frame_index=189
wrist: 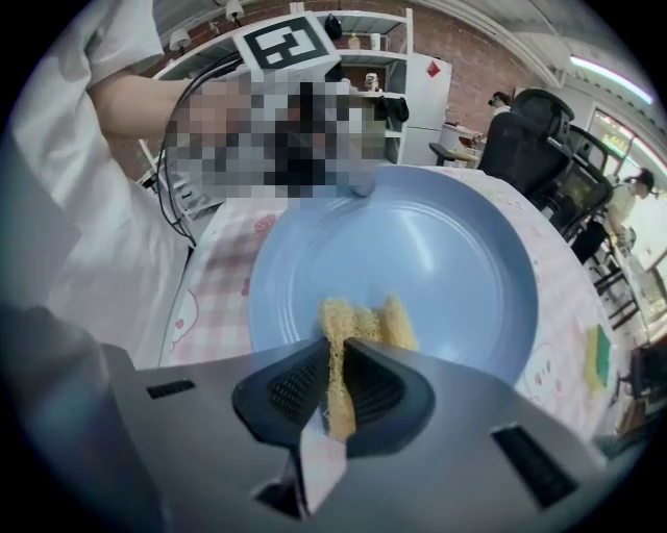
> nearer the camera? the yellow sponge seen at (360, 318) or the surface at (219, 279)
The yellow sponge seen at (360, 318)
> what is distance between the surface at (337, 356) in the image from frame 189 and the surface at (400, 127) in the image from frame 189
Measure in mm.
2049 mm
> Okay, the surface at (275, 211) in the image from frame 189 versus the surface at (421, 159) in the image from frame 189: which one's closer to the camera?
The surface at (275, 211) in the image from frame 189
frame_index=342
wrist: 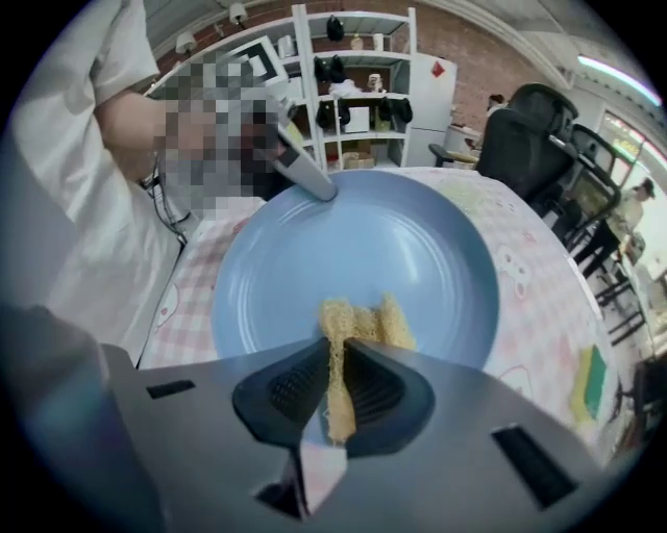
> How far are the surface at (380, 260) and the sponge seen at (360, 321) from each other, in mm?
65 mm
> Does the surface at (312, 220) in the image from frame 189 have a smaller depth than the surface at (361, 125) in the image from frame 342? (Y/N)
Y
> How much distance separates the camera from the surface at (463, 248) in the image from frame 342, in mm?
126 mm
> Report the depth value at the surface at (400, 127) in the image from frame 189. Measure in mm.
1306 mm
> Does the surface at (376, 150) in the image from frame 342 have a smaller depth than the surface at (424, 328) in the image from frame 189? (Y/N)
N
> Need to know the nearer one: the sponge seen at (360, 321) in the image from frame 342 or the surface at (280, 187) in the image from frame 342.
The sponge seen at (360, 321) in the image from frame 342
